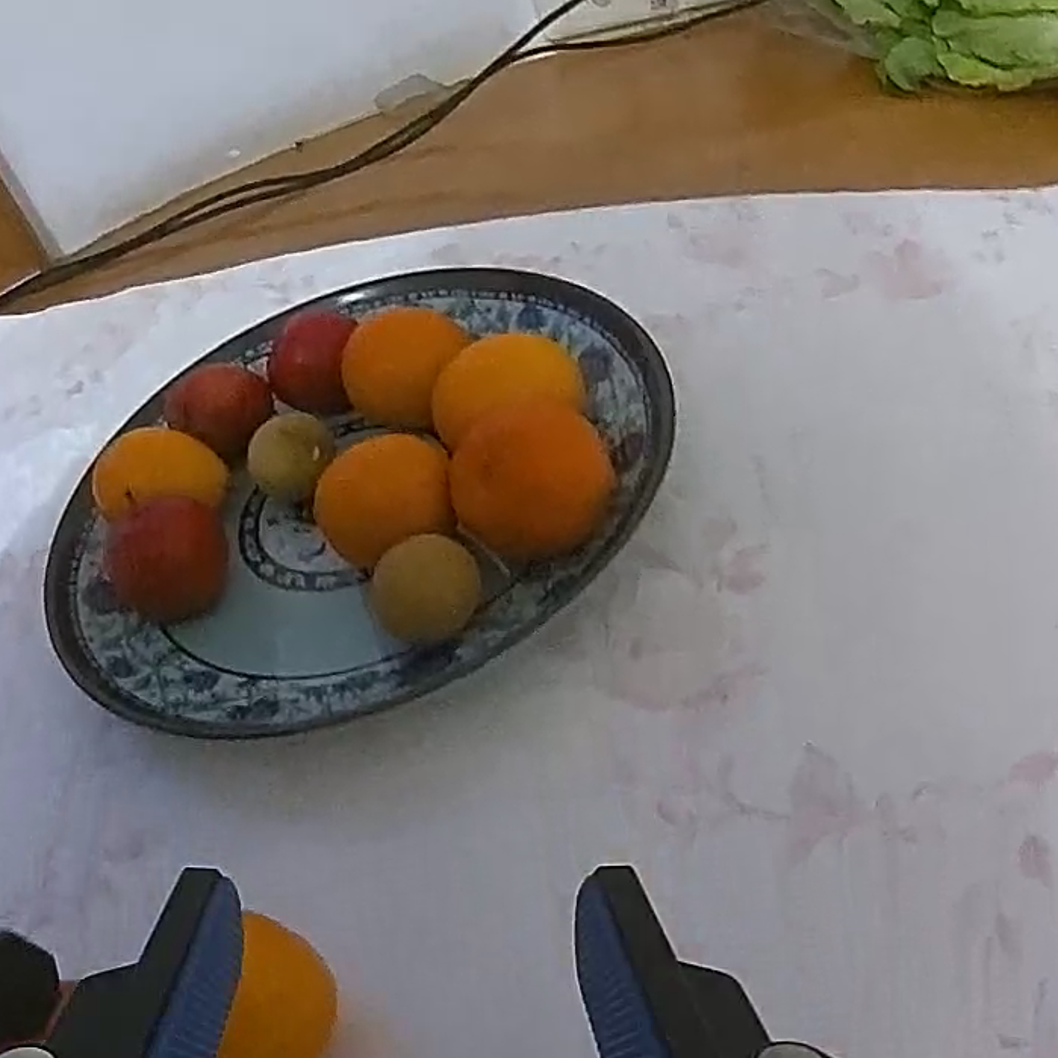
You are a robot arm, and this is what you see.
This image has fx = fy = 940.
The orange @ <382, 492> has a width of 33 millimetres.
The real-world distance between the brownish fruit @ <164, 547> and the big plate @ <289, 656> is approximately 41 millimetres.
